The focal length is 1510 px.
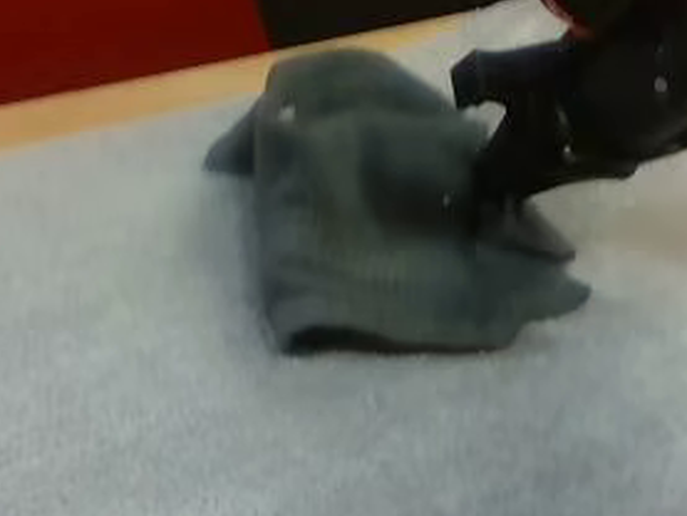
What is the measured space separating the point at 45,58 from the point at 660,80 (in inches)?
14.49

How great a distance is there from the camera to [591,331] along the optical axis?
60.0 centimetres

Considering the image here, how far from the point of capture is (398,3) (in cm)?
87.0

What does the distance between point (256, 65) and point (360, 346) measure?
191 mm

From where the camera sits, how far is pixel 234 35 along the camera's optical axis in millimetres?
822

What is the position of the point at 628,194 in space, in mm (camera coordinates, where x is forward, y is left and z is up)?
(674, -127, 28)

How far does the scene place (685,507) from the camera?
0.531 metres

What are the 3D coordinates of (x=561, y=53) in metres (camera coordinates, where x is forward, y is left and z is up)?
(0.549, -0.078, 0.073)

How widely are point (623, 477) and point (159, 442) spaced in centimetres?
16.7

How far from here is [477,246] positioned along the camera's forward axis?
0.628m

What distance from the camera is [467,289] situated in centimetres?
60.1

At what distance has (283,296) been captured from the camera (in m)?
0.566

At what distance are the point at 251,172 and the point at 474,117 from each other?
0.354 feet

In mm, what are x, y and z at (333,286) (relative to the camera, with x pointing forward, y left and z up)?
(573, 4, -11)

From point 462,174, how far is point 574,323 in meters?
0.084

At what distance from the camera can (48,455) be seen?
52.1 centimetres

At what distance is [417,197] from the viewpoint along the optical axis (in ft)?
2.066

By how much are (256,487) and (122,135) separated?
0.208m
